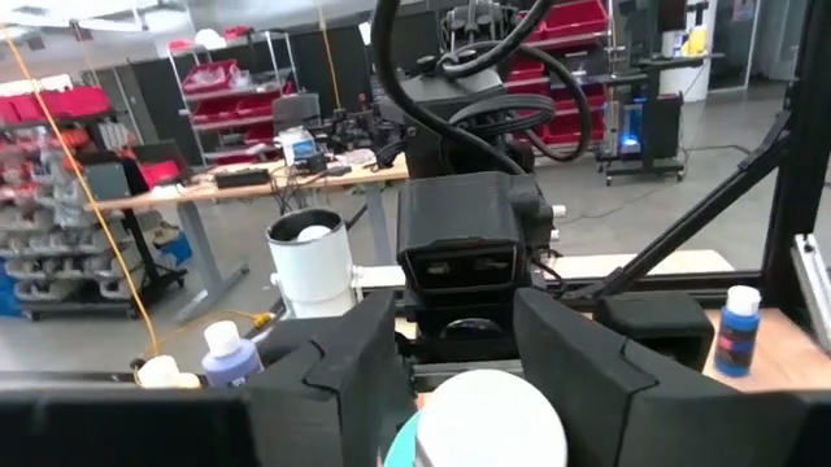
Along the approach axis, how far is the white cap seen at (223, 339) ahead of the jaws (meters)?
Approximately 0.240m.
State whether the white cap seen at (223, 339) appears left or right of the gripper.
Left for the white cap seen at (223, 339).
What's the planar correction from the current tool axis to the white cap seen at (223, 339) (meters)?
Move the gripper 0.194m to the left and 0.169m down.
